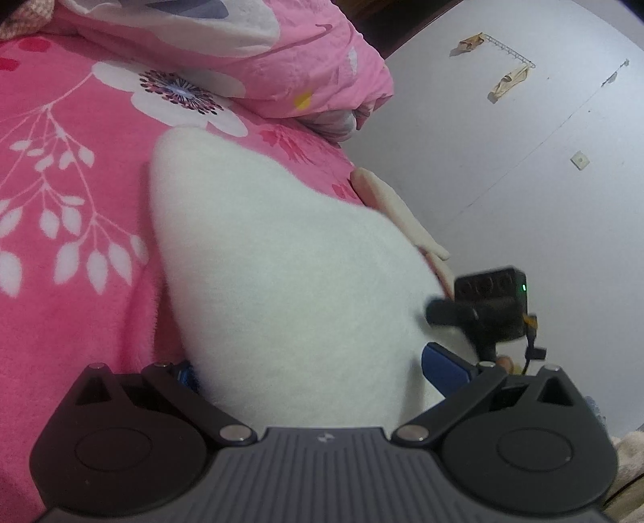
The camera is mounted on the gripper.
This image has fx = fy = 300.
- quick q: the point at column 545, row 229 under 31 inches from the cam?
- No
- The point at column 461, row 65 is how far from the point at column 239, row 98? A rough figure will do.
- About 68 inches
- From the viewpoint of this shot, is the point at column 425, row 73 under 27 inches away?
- No
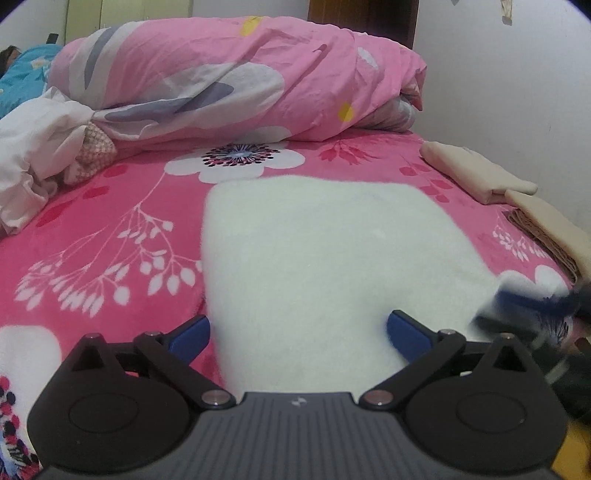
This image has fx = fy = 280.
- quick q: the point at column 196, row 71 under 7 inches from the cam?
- No
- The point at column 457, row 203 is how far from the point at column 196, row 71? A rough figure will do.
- About 20 inches
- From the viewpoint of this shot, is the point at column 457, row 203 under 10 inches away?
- No
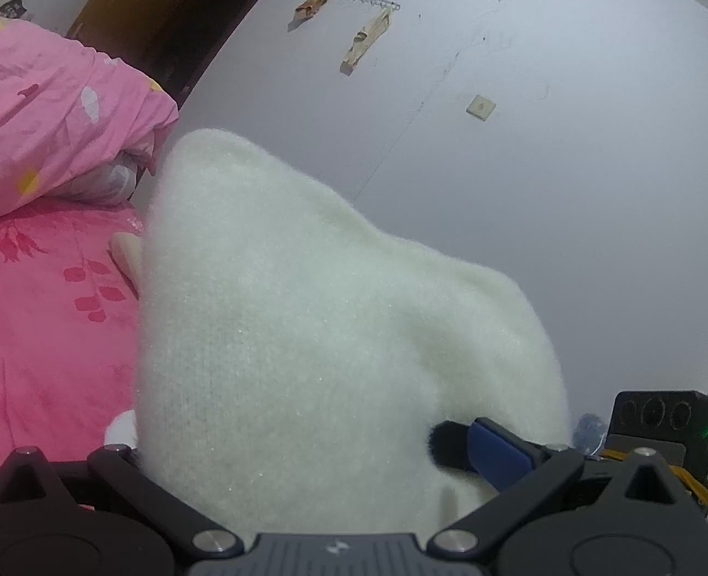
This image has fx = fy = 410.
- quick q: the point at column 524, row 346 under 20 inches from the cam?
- Yes
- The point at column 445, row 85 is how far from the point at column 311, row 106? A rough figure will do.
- About 23 inches
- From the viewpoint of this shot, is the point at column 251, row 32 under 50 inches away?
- No
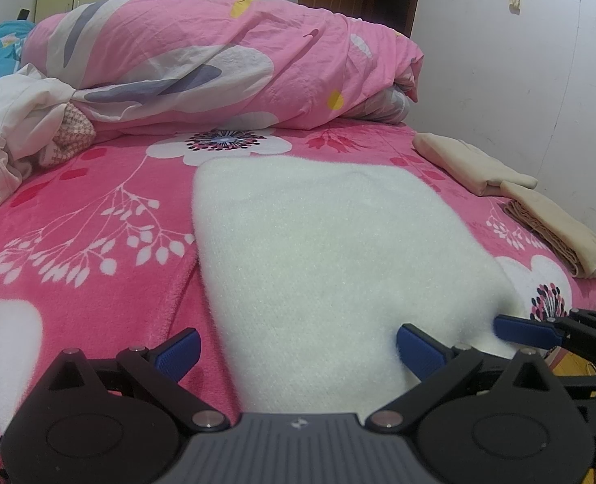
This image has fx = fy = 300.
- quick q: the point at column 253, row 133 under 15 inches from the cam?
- No
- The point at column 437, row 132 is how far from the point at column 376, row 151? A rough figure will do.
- About 54 inches
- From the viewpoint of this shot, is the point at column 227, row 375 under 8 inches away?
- Yes
